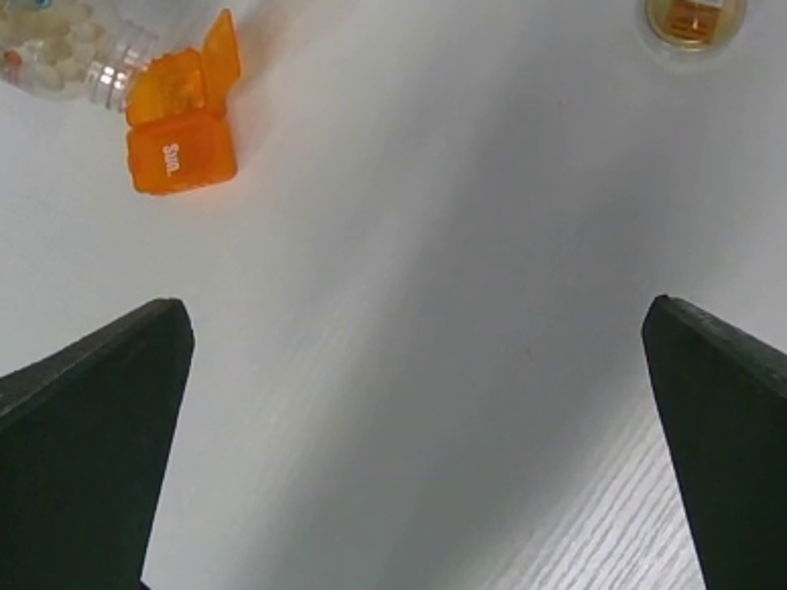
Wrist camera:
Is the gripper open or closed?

The gripper is open.

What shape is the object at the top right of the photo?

It looks round.

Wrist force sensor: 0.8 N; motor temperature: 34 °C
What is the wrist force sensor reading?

The wrist force sensor reads 0.8 N.

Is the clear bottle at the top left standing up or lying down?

The clear bottle is lying on its side.

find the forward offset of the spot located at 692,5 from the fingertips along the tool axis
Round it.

0.18 m

